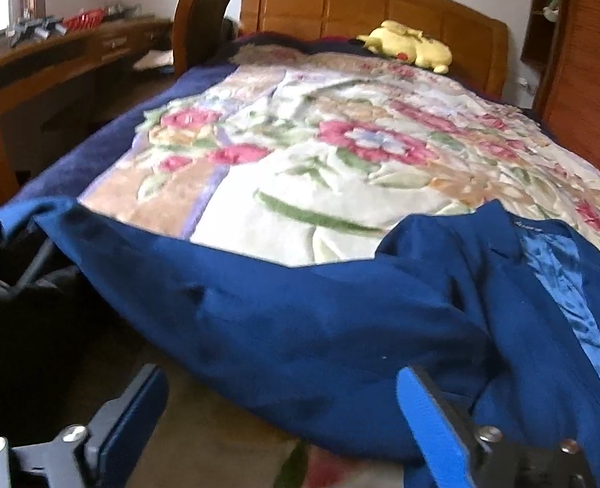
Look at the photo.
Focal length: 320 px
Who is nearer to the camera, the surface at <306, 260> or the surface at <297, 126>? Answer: the surface at <306, 260>
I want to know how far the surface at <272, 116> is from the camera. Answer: 0.524 meters
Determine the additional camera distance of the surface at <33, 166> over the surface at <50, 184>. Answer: 0.439 meters
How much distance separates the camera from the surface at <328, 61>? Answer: 1.083 meters
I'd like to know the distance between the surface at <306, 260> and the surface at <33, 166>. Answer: 1.045 meters
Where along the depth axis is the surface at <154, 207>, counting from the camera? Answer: 0.286 meters
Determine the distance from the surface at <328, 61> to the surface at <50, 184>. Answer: 1.080 meters
